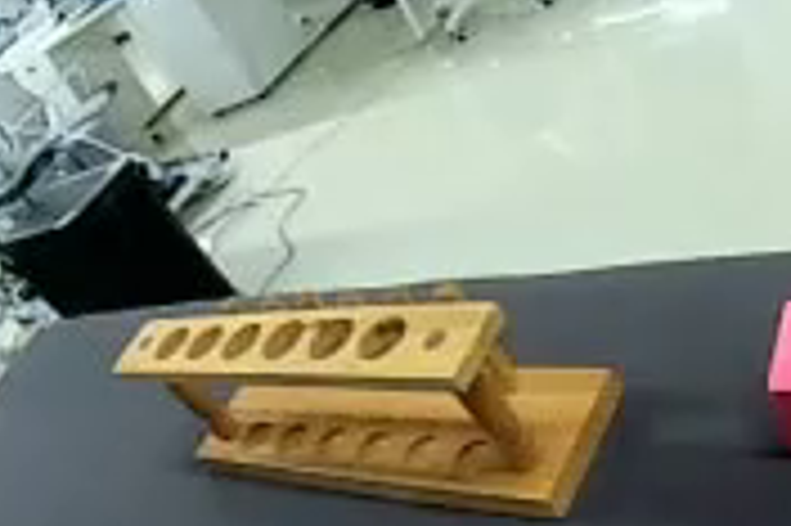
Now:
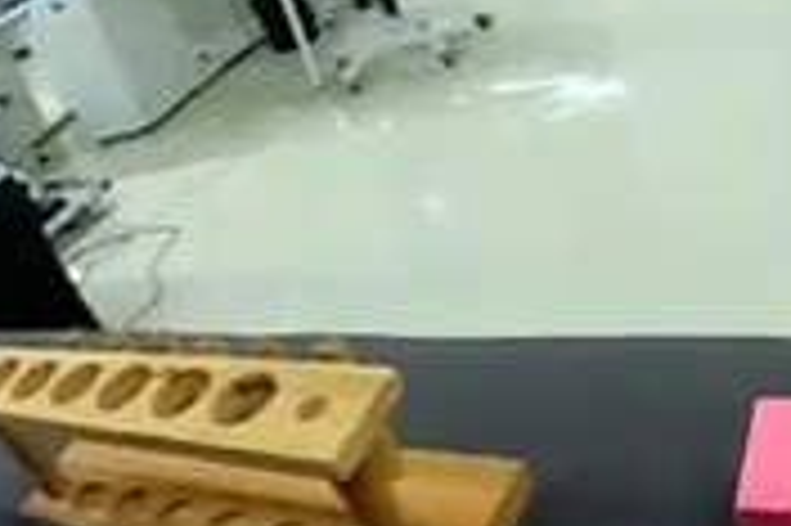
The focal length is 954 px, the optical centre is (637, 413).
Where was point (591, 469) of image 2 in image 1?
[665, 370]
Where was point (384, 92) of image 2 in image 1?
[488, 36]
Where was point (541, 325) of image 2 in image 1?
[661, 248]
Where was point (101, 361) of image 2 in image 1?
[259, 321]
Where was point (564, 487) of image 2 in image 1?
[645, 387]
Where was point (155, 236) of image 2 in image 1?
[280, 199]
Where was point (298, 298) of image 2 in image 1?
[422, 244]
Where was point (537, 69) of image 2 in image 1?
out of view
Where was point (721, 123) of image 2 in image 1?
out of view
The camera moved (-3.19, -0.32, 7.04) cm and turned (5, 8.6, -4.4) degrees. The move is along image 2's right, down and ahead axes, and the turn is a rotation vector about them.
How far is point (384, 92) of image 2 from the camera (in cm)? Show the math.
Match in image 1: (488, 36)
Lens distortion: too large to triangulate
Depth by eye ≈ 289.3 cm
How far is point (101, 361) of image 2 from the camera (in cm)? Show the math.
Match in image 1: (259, 321)
Lens distortion: too large to triangulate
Depth by eye ≈ 29.5 cm
